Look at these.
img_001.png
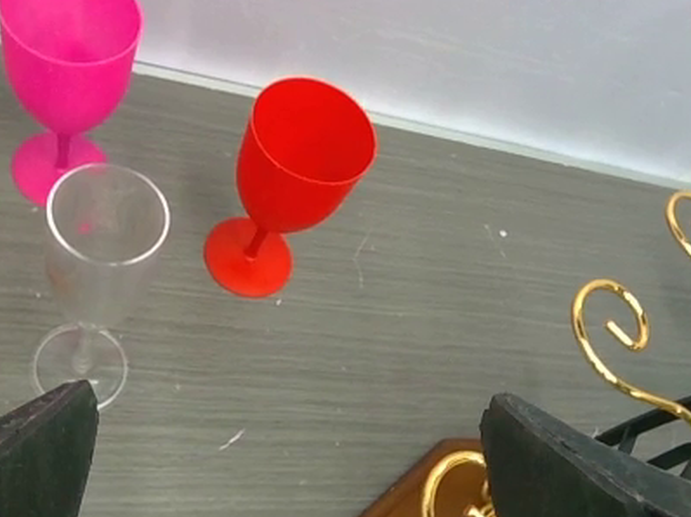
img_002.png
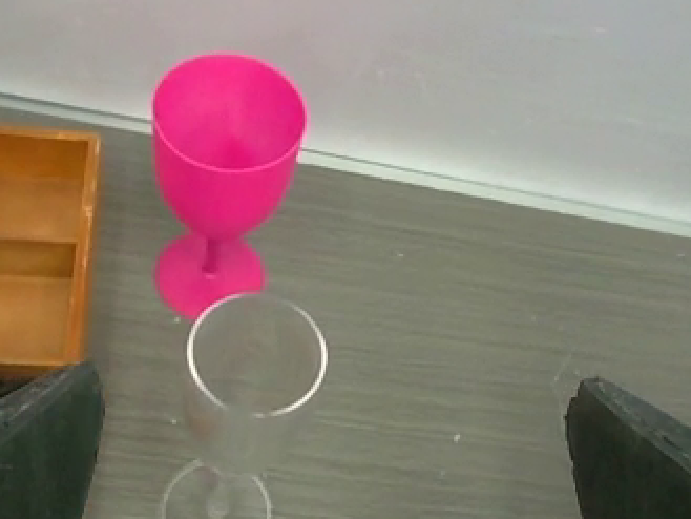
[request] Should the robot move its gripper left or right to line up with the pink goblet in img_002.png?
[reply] left
